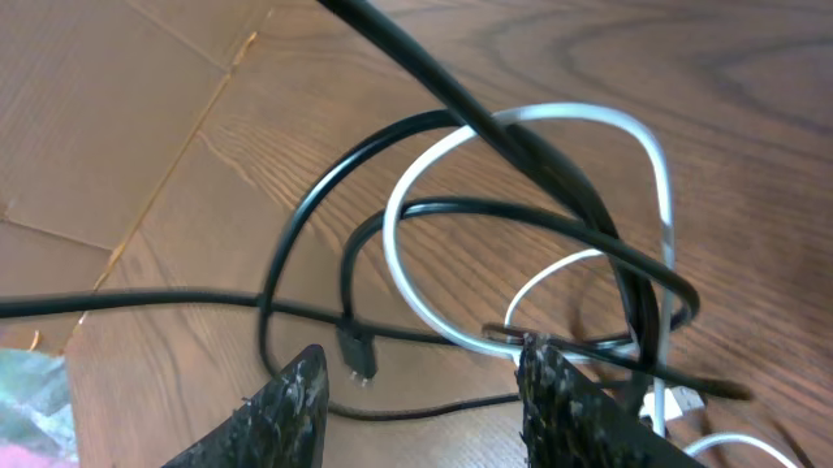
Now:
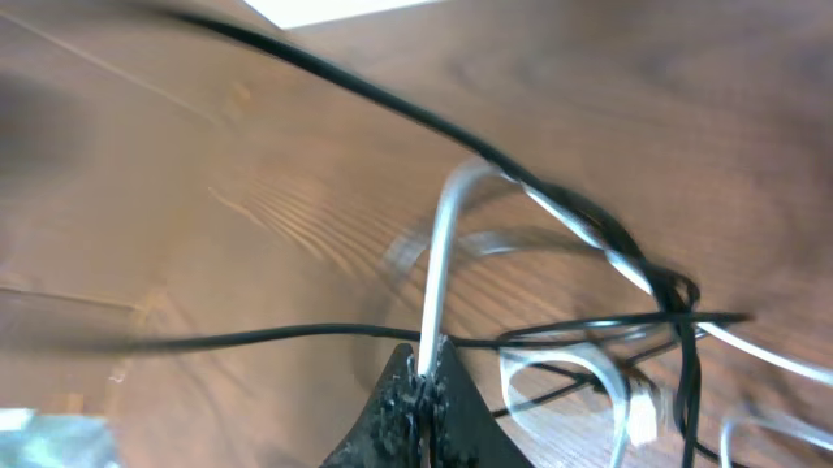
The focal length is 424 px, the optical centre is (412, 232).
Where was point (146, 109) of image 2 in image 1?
[143, 39]
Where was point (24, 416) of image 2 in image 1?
out of view
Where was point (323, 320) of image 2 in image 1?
[300, 294]
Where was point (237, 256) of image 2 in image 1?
[220, 211]
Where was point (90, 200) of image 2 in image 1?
[71, 129]
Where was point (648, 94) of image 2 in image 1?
[704, 95]
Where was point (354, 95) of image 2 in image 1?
[369, 55]
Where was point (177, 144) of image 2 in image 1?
[174, 83]
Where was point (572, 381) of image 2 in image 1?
hidden
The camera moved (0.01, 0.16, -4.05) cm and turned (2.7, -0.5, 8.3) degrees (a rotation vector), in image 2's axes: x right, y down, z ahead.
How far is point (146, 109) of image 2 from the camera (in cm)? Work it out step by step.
In image 1: (143, 39)
Lens distortion: small
Without the rotation = (143, 39) rotated by (-2.7, 0.5, -8.3) degrees = (130, 103)
Disparity in x = 130 - 146 = -16 px
Pixels from centre = 130 - 412 = -282 px
Depth = (focal length * move right - pixels from centre * move ahead) / disparity = (424 * 0.01 - (-282) * (-4.05)) / (-16) = (4.24 - 1142.1) / (-16) = -1137.86 / (-16) = 71.1 cm
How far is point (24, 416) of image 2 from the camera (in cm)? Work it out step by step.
In image 1: out of view, so can't triangulate
Depth ~ 72.1 cm
